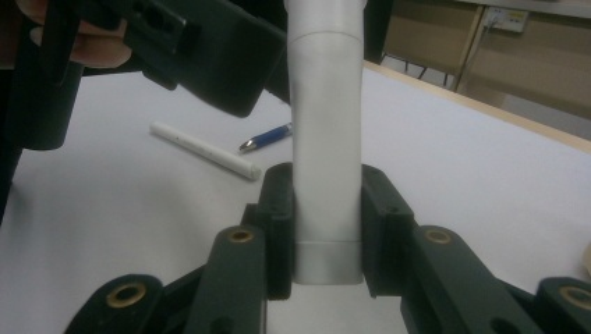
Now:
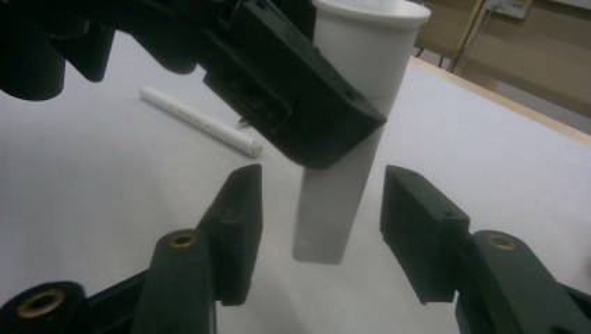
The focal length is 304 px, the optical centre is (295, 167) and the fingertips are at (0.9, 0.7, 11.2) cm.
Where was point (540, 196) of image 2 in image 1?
[533, 202]
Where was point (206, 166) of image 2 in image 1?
[212, 189]
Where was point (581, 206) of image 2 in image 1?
[577, 210]
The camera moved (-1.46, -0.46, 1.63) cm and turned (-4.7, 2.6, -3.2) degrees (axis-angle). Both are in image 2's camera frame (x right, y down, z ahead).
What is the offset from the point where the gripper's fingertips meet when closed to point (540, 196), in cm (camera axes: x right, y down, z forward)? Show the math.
Same point in image 1: (533, 202)
Lens distortion: small
With the camera's turn undone = (533, 202) rotated by (4.7, -2.6, 3.2) degrees = (508, 188)
Parallax in x = 508 - 540 = -32 px
Pixels from centre = 508 - 295 = 213 px
Depth = (focal length * move right - pixels from centre * move ahead) / parallax = (304 * (-1.46) - 213 * 1.63) / (-32) = (-443.84 - 347.19) / (-32) = -791.03 / (-32) = 24.7 cm
Right of the camera: about 20.1 cm
Down from the camera: about 2.4 cm
From the fingertips = (right, down, depth) - fingertips = (20.1, 2.4, 24.7) - (0.9, 0.7, 11.2) = (19.2, 1.7, 13.5) cm
Between the fingers? no
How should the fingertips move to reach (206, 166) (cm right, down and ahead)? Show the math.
Same point in image 1: (212, 189)
Lens distortion: small, but the parallax is too slight for a reliable depth
Depth: about 22.8 cm
Right of the camera = (x - centre x) * depth / focal length = (206 - 295) * 22.8 / 304 = -6.7 cm
Down from the camera = (y - centre y) * depth / focal length = (166 - 167) * 22.8 / 304 = -0.1 cm
From the fingertips = (right, down, depth) - fingertips = (-6.7, -0.1, 22.8) - (0.9, 0.7, 11.2) = (-7.6, -0.8, 11.6) cm
Between the fingers? no
